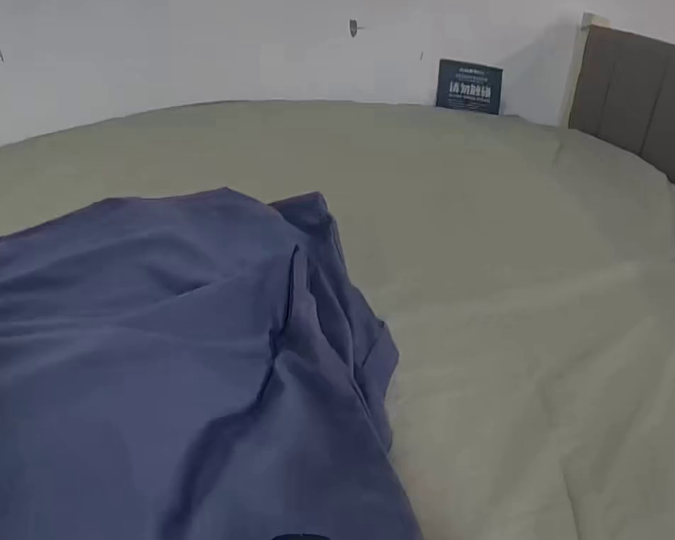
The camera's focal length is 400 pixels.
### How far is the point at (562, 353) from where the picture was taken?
That's 25.5 cm.

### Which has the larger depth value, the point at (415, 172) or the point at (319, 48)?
The point at (319, 48) lies farther out.

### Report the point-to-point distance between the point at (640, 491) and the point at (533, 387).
Roughly 9.6 cm in a straight line.

